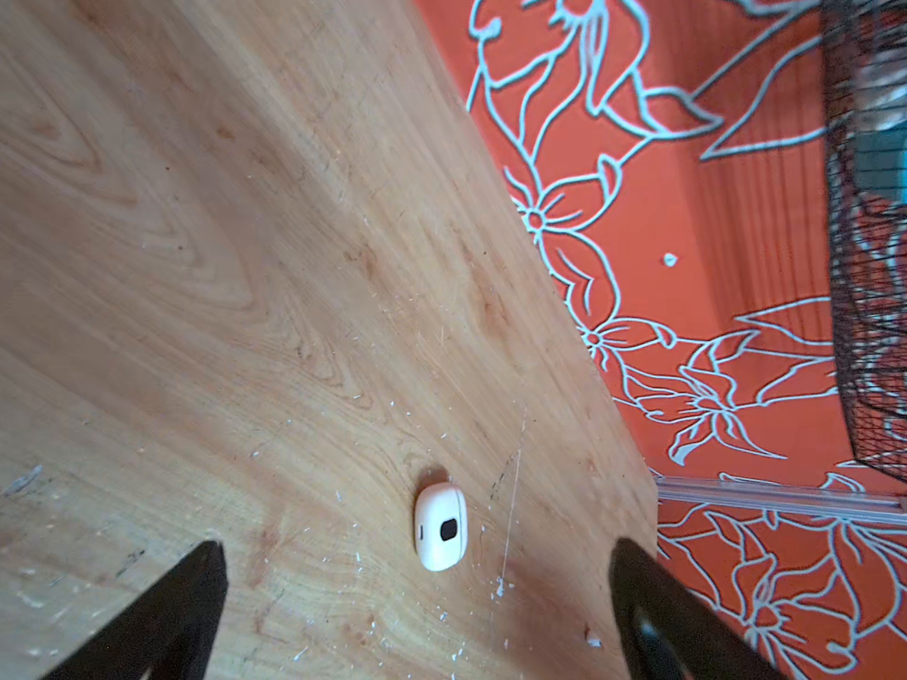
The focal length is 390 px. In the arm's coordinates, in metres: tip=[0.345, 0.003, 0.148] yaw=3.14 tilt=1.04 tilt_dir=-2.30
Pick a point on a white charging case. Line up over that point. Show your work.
White charging case: at (441, 505)
Where the gripper would land: (190, 503)
Error right in the picture ≈ 0.161 m
Error up in the picture ≈ -0.018 m
Picture right, in the arm's axes = (cos(yaw), sin(yaw)) = (cos(3.14), sin(3.14)) = (-1.000, 0.002)
Picture up, in the arm's axes = (-sin(yaw), cos(yaw)) = (-0.002, -1.000)
Move = error right × picture right + error up × picture up = 0.161 × (-1.000, 0.002) + (-0.018) × (-0.002, -1.000) = (-0.161, 0.018) m
New position = tip + move = (0.345, 0.003) + (-0.161, 0.018) = (0.184, 0.021) m
Length of the move = √((-0.161)² + 0.018²) = 0.162 m
Lined up before the move (within 0.02 m)? 0.162 ≥ 0.02, so no
